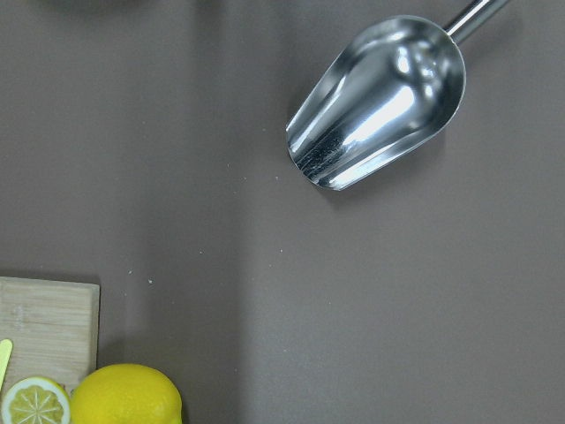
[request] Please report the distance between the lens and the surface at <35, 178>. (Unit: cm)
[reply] Estimated at 36.4 cm.
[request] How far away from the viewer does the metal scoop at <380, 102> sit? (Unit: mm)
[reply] The metal scoop at <380, 102> sits about 326 mm away.
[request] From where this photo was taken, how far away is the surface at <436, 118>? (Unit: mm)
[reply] Estimated at 319 mm.
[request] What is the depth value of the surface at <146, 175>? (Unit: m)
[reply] Close to 0.359 m.
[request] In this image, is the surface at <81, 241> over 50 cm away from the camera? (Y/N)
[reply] N
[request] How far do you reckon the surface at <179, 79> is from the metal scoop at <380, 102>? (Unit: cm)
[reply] ~17.4 cm
